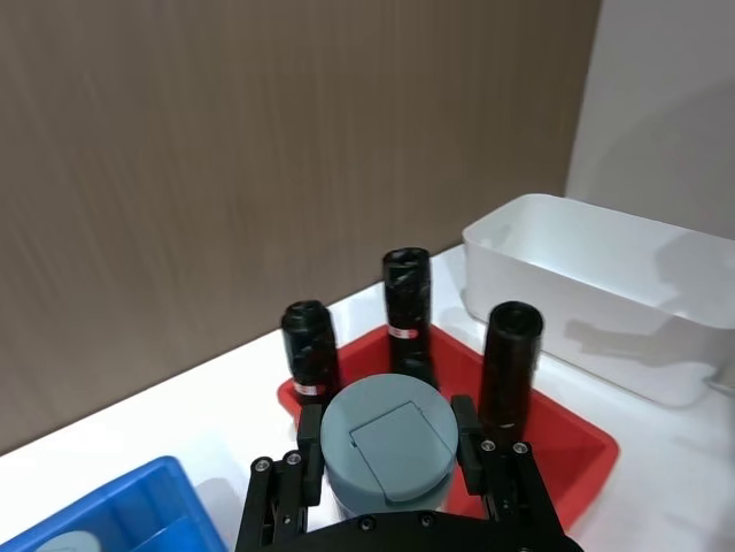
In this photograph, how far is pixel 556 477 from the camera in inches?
15.45

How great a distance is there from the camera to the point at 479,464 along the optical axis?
156mm

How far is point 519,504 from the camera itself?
0.474 ft

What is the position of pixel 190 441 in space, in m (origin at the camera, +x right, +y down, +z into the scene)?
(-0.184, 0.175, 0.460)

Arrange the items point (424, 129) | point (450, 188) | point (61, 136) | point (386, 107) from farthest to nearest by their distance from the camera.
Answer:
point (450, 188) → point (424, 129) → point (386, 107) → point (61, 136)

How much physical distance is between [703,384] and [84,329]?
60.6cm

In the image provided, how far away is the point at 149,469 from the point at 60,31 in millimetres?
350

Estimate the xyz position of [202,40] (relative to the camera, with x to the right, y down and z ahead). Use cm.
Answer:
(-15.5, -21.2, 41.6)

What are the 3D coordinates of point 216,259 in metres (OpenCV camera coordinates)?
(-0.173, -0.012, 0.511)

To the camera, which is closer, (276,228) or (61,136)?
(61,136)

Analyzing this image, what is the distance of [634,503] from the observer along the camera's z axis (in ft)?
1.24

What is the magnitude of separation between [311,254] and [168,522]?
330mm

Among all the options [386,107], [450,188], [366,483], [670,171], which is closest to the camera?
[366,483]

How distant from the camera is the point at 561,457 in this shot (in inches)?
15.18

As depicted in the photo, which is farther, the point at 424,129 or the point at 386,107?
the point at 424,129

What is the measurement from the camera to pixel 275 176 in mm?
515

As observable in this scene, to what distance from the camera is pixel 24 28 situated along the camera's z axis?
1.115 ft

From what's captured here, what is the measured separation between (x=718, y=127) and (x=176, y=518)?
0.87 metres

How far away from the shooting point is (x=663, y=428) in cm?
43.9

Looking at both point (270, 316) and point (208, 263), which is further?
point (270, 316)

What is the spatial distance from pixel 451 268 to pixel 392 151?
0.21 meters

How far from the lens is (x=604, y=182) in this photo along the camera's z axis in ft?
2.77

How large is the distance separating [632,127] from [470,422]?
79.5 cm
